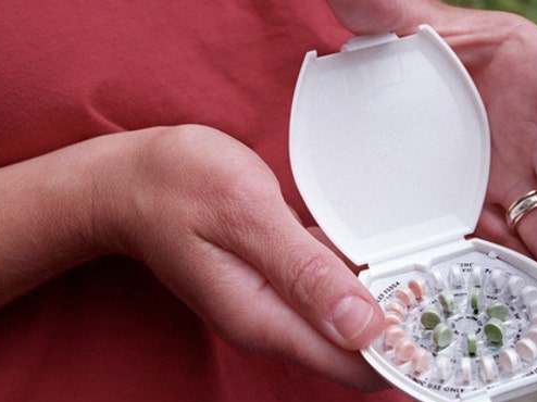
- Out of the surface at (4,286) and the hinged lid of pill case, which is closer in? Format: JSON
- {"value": "surface at (4,286)"}
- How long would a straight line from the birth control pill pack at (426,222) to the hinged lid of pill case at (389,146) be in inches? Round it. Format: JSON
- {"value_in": 1}
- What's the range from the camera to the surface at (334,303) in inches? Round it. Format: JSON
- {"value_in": 14}
